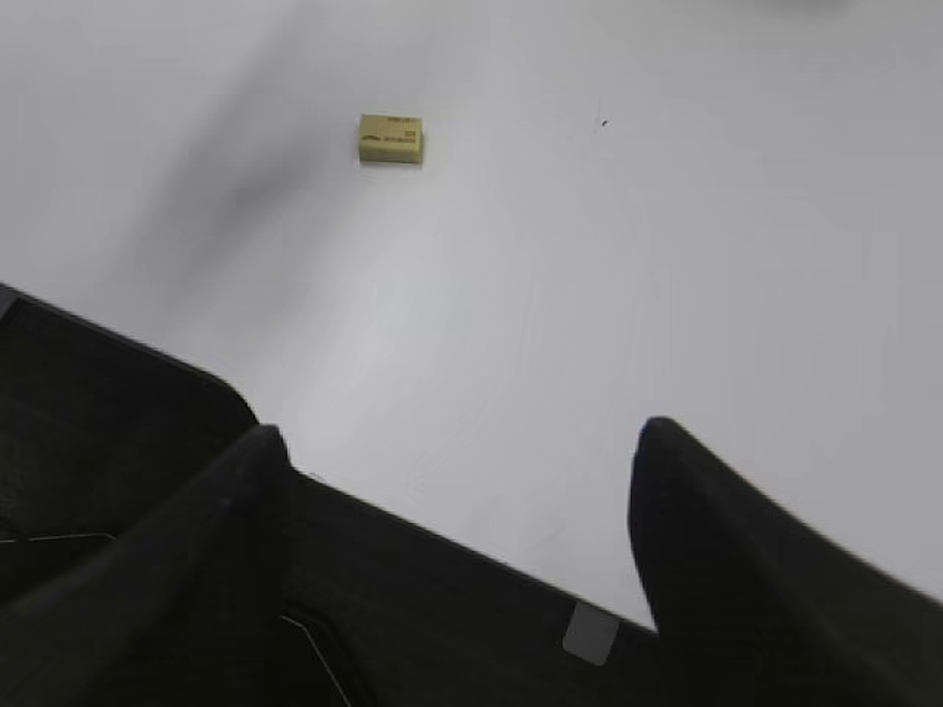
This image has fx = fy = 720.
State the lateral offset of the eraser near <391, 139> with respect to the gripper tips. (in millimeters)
left: 33 mm

